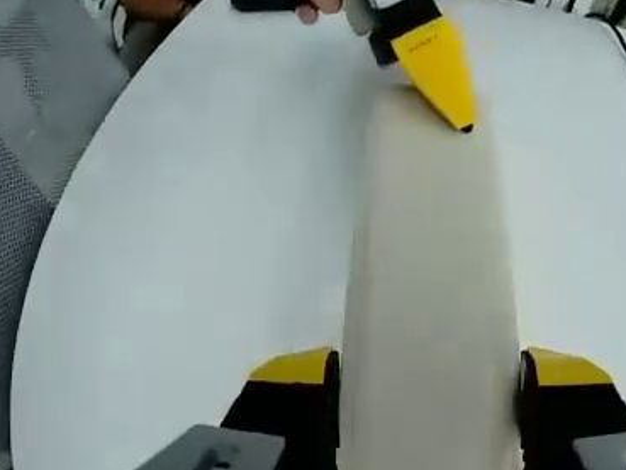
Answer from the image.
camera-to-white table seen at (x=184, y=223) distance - 218 millimetres.
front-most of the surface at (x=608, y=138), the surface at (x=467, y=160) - The surface at (x=467, y=160).
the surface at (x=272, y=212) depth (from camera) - 213 millimetres.
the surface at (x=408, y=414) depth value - 90 millimetres.
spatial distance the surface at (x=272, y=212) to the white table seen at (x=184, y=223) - 59 millimetres.
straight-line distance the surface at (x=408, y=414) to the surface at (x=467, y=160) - 95 millimetres.
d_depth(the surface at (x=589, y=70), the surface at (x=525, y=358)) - 169 millimetres.
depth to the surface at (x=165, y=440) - 154 millimetres.
